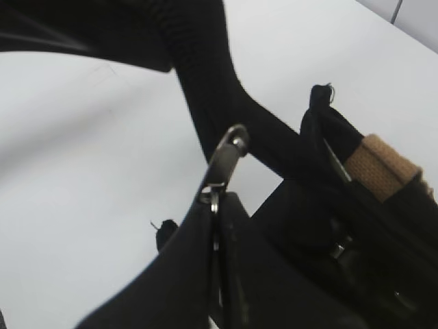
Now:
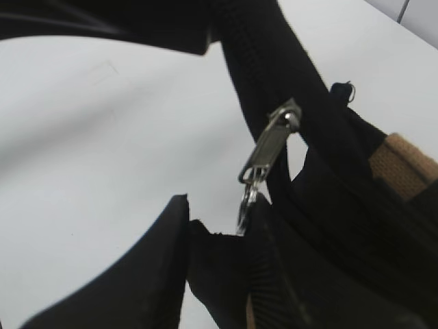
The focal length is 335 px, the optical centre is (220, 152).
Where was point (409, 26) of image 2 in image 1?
[404, 27]
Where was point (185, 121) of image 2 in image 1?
[181, 123]
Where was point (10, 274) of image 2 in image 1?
[12, 273]
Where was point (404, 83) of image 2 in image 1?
[396, 84]
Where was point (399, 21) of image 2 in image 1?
[392, 22]
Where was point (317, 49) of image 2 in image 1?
[311, 50]
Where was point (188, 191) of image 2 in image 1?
[184, 191]
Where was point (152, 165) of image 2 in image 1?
[150, 166]
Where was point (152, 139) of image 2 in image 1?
[150, 140]
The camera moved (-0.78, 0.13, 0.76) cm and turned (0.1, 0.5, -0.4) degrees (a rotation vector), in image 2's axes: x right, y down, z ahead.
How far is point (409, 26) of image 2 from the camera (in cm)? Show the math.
Match in image 1: (404, 27)
Lens distortion: small
With the camera's turn undone = (404, 27) rotated by (-0.1, -0.5, 0.4) degrees = (401, 30)
Parallax in x = 401 − 409 = -8 px, too small to triangulate
Depth by eye ≈ 43.7 cm
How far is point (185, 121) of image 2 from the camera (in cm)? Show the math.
Match in image 1: (181, 123)
Lens distortion: small
With the camera's turn undone = (181, 123) rotated by (-0.1, -0.5, 0.4) degrees = (178, 123)
Parallax in x = 178 − 185 = -7 px, too small to triangulate
Depth by eye ≈ 40.1 cm
